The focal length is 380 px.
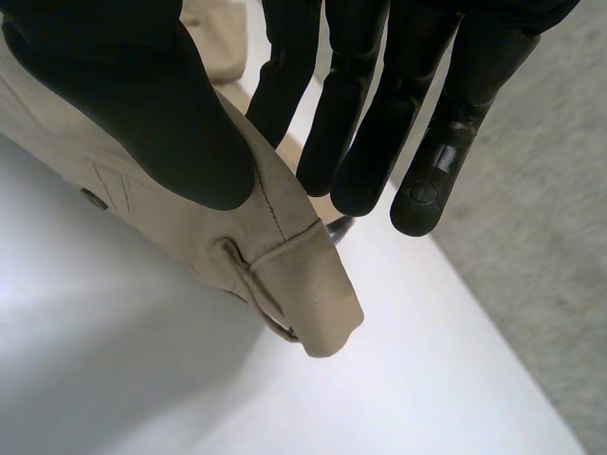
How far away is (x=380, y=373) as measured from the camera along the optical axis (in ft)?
1.146

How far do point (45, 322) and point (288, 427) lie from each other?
0.530 ft

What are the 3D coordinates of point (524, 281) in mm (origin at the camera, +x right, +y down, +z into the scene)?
(363, 92, 602)

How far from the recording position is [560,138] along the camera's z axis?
1.806 ft

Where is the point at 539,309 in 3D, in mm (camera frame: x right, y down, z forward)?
(384, 137, 595)

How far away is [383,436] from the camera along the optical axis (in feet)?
1.002

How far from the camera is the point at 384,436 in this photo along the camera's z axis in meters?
0.306

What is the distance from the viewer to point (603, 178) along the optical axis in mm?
528

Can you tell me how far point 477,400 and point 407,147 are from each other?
1.385ft

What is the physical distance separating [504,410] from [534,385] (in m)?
0.168

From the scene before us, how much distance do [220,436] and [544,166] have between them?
586 mm

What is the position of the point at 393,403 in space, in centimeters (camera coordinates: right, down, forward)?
(8.4, 16.3, 33.7)

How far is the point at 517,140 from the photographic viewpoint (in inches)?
22.88

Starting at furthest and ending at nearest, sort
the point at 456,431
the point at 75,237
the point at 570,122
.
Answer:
the point at 570,122
the point at 456,431
the point at 75,237

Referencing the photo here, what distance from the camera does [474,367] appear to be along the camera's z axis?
499 mm

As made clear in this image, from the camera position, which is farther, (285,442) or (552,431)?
(552,431)

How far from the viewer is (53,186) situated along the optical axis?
0.793 ft

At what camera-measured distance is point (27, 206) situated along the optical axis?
0.727ft

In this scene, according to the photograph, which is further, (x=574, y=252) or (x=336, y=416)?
(x=574, y=252)

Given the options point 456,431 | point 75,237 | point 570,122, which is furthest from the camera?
point 570,122

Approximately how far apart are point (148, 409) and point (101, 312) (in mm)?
60

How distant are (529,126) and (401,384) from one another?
17.69 inches

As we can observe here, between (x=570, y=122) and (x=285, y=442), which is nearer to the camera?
(x=285, y=442)
